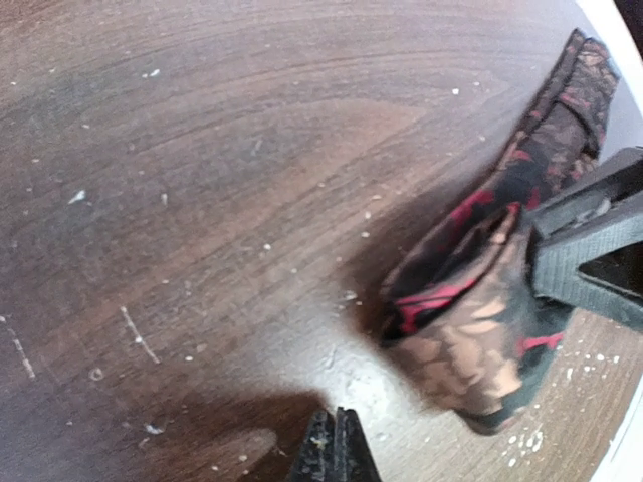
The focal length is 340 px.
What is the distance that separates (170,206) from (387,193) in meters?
0.072

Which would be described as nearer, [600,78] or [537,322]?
[537,322]

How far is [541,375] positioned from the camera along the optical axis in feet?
0.299

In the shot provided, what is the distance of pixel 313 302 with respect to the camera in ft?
0.333

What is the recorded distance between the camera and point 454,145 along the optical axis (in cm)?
13.5

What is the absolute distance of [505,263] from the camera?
0.292 ft

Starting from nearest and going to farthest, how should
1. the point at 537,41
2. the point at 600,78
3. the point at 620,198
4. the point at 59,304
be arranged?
1. the point at 59,304
2. the point at 620,198
3. the point at 537,41
4. the point at 600,78

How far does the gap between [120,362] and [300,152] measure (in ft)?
0.279

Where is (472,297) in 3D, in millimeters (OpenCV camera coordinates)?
(39, 13, 86)

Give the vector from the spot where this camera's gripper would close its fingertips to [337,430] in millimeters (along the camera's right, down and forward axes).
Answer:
(1, -5, -13)

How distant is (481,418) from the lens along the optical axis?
0.090m

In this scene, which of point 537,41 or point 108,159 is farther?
point 537,41

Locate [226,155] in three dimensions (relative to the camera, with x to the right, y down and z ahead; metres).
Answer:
(-0.032, -0.029, 0.098)

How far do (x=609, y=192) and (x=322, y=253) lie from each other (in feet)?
0.385

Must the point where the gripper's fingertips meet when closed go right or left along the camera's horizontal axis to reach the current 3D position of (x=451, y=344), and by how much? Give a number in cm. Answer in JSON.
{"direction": "right", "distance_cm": 3.2}

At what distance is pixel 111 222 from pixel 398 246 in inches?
3.65

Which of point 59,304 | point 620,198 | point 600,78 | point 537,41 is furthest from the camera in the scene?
point 600,78

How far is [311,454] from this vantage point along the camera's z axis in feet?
0.223

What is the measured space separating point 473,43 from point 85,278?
0.215 meters

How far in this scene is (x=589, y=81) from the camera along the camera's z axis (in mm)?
205

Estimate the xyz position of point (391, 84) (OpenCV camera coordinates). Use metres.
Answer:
(0.025, -0.069, 0.128)

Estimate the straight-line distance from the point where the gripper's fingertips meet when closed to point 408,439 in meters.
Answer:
0.033

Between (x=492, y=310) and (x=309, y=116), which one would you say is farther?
(x=309, y=116)

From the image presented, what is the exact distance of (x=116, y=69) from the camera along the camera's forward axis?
0.087 m

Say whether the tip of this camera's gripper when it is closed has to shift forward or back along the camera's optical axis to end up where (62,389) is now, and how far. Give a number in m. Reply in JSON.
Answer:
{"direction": "back", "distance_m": 0.024}

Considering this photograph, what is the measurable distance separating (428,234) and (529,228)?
38 millimetres

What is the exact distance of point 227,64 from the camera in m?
0.102
